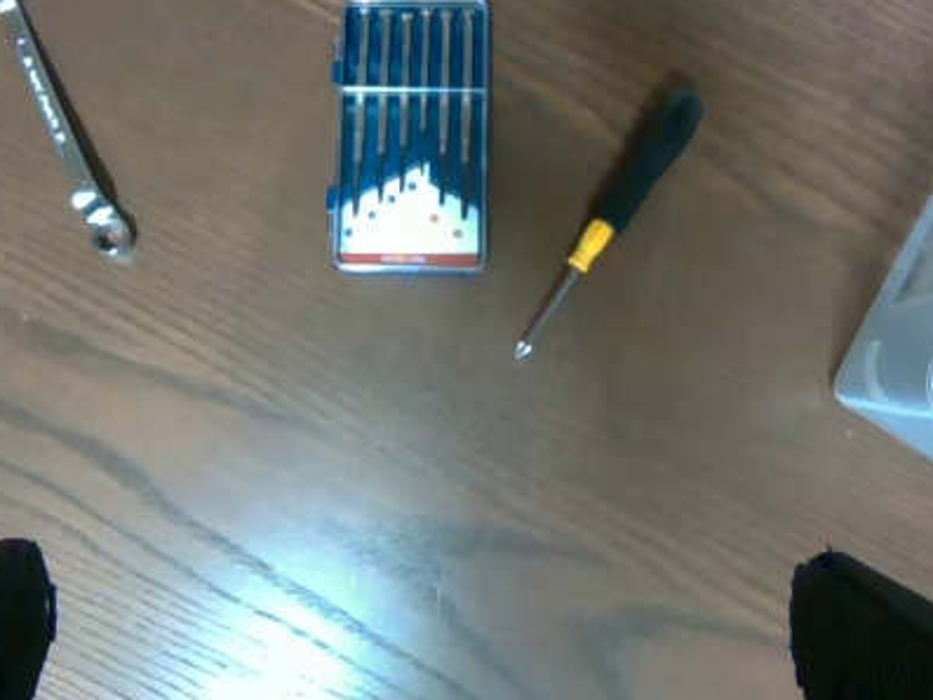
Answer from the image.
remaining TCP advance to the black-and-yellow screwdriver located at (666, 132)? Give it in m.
0.297 m
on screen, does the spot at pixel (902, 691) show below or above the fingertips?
below
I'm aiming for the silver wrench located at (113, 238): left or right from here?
left
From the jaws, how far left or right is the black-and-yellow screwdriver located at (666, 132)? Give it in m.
0.116 m right
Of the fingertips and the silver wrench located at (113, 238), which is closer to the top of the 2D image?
the silver wrench located at (113, 238)
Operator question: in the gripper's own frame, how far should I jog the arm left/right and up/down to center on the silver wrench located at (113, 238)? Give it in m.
0.148 m left, 0.054 m down
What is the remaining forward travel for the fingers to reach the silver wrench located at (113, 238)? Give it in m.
0.273 m
